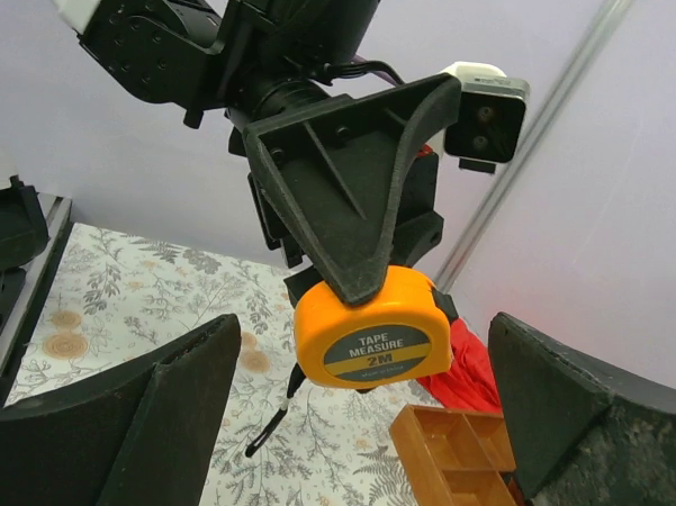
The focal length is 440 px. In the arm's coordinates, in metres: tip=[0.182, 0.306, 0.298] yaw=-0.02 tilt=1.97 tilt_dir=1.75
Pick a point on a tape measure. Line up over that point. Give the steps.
Tape measure: at (390, 340)
Spot straight below the gripper: (361, 324)
Error right in the image ~ 0.013 m
Error up in the image ~ 0.002 m
Image right, in the arm's axes = (cos(yaw), sin(yaw)) = (cos(-0.02), sin(-0.02)) = (1.000, -0.020)
Image up, in the arm's axes = (-sin(yaw), cos(yaw)) = (0.020, 1.000)
Move = error right * image right + error up * image up = 0.013 * (1.000, -0.020) + 0.002 * (0.020, 1.000) = (0.013, 0.002) m
Goal = tip + move = (0.182, 0.306) + (0.013, 0.002) = (0.195, 0.308) m
Distance to move = sqrt(0.013**2 + 0.002**2) = 0.013 m
Lined up before moving (within 0.02 m)? 0.013 < 0.02, so yes
